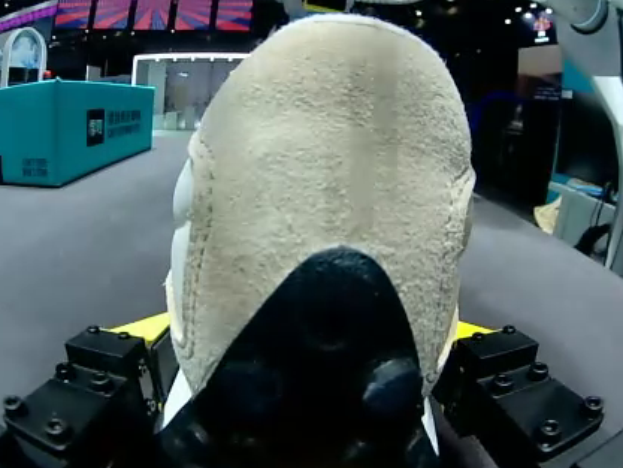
<question>Distance between the sneaker at [326, 175] and the spot at [517, 109] please
A: 1.47 metres B: 2.20 metres C: 4.93 metres D: 3.29 metres</question>
<answer>C</answer>
<question>How far is the sneaker at [326, 175] from where the picture was taken?
A: 0.09 metres B: 0.24 metres C: 0.15 metres D: 0.06 metres</question>
<answer>D</answer>
<question>Let me know the depth of the spot at [395, 138].
A: 0.36 metres B: 0.06 metres C: 0.11 metres D: 0.20 metres</question>
<answer>B</answer>
<question>what is distance of the spot at [162, 87] to the camera
A: 8.65 metres B: 31.09 metres C: 16.40 metres D: 4.56 metres</question>
<answer>D</answer>
<question>What's the spatial distance between the spot at [162, 87] and the spot at [395, 138]?
A: 2.44 metres B: 5.74 metres C: 3.74 metres D: 8.80 metres</question>
<answer>B</answer>
<question>Is the spot at [477, 269] or the spot at [553, 207] the nearer one?
A: the spot at [477, 269] B: the spot at [553, 207]</question>
<answer>A</answer>
